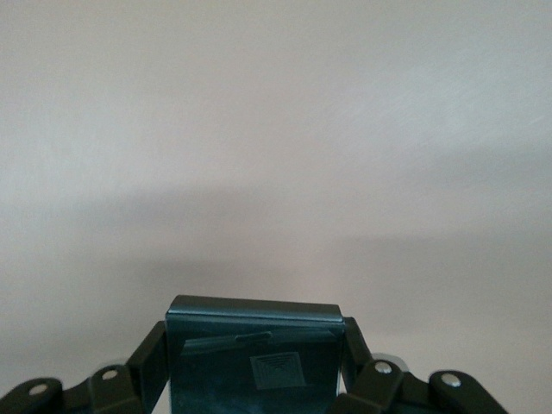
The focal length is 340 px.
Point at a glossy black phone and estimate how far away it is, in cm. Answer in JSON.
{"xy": [255, 361], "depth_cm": 13.9}
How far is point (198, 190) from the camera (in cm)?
28.8
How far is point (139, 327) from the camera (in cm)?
30.9
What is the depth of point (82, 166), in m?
0.291
